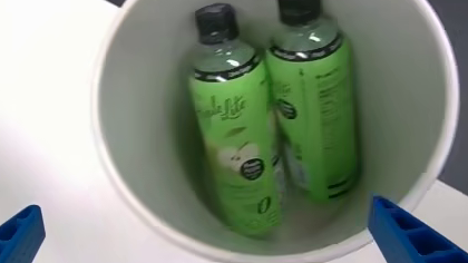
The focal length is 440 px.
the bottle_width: 2.4 inches
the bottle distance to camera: 13.4 inches
